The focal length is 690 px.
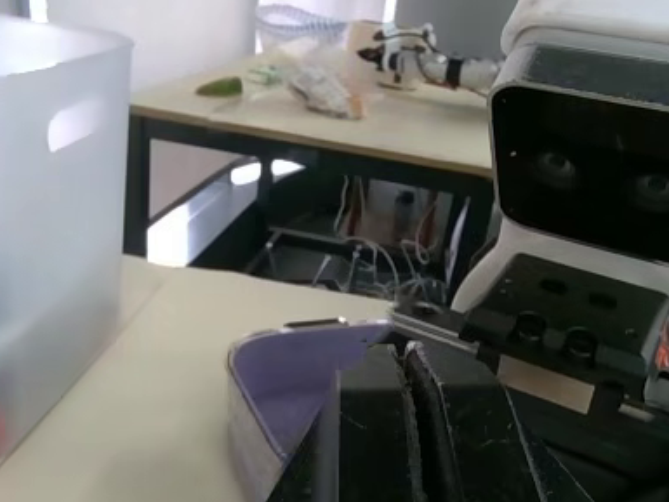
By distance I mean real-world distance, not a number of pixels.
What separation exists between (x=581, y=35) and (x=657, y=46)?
0.012 metres

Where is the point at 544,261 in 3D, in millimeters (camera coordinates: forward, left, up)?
(149, -46, -2)

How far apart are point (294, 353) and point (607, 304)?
1.098 ft

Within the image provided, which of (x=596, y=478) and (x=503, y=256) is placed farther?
(x=503, y=256)

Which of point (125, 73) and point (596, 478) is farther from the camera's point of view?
point (125, 73)

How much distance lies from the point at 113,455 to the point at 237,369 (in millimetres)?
99

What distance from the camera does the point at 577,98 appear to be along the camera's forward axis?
0.371 feet

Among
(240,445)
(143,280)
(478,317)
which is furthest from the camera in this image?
(143,280)

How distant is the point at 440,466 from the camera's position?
2.53 inches

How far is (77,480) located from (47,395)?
0.071 meters

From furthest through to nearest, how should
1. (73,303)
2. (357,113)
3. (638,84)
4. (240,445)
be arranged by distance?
1. (357,113)
2. (73,303)
3. (240,445)
4. (638,84)

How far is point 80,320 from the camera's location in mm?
478

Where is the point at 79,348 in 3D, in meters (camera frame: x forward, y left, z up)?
(0.482, 0.181, -0.069)

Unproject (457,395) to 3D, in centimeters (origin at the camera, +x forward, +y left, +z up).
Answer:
(7.2, -1.3, -1.6)

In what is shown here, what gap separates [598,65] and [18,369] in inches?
15.15

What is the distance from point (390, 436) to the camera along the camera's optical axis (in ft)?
0.218

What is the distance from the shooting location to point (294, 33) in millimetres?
1319

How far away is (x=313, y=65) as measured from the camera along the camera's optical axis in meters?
1.359

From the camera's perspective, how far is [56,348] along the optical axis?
447mm

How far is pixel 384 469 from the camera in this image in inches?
2.46

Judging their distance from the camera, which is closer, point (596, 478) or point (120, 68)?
point (596, 478)

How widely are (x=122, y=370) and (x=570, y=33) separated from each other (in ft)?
1.497

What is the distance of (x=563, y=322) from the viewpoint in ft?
0.440
